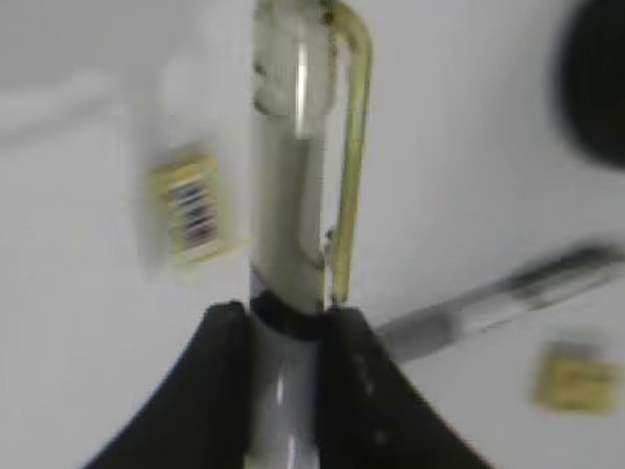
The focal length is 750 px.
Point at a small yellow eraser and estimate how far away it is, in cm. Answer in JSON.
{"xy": [581, 383], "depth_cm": 30.9}
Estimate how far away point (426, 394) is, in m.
0.295
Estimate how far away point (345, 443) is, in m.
0.091
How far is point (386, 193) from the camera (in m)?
0.278
